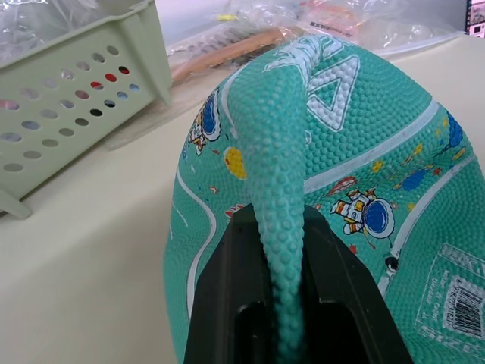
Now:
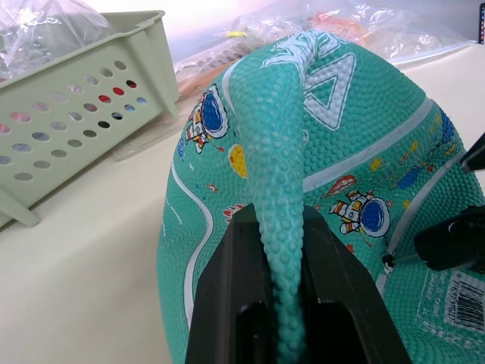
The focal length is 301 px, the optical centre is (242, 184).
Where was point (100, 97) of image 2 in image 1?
[92, 84]
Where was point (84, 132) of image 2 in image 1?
[76, 120]
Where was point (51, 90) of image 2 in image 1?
[40, 76]
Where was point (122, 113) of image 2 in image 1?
[114, 100]
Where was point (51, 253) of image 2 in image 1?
[46, 246]
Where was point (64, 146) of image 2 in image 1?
[56, 135]
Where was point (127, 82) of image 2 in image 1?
[120, 68]
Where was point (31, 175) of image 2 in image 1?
[21, 166]
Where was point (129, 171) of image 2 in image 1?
[122, 161]
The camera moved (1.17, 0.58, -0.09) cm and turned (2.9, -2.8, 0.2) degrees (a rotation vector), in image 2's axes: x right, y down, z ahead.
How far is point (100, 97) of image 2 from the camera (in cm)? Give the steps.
In image 1: (92, 84)
Lens distortion: small
Without the rotation = (92, 84) rotated by (-2.9, 2.8, -0.2) degrees = (112, 103)
Shift in x = 112 − 100 = 12 px
Pixels from centre = 112 − 242 = -130 px
Depth = (focal length × move right − pixels from centre × move ahead) ÷ shift = (301 × 1.17 − (-130) × (-0.09)) ÷ 12 = (352.17 − 11.7) ÷ 12 = 340.47 ÷ 12 = 28.4 cm
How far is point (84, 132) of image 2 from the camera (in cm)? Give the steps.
In image 1: (76, 120)
Lens distortion: small
Without the rotation = (76, 120) rotated by (-2.9, 2.8, -0.2) degrees = (96, 138)
Shift in x = 96 − 84 = 12 px
Pixels from centre = 96 − 242 = -146 px
Depth = (focal length × move right − pixels from centre × move ahead) ÷ shift = (301 × 1.17 − (-146) × (-0.09)) ÷ 12 = (352.17 − 13.14) ÷ 12 = 339.03 ÷ 12 = 28.3 cm
